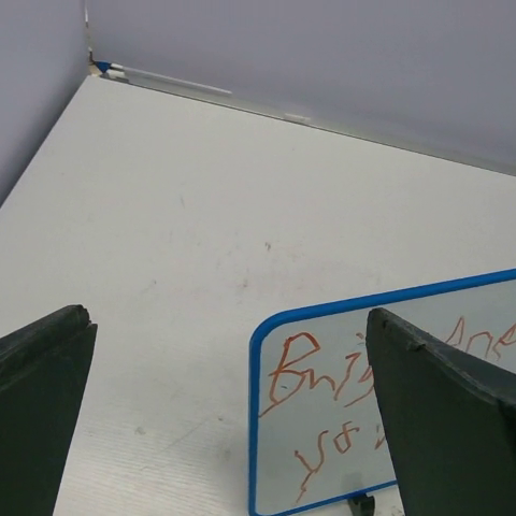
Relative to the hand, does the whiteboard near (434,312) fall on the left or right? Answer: Right.
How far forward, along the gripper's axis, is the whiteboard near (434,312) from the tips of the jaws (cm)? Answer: 8 centimeters.
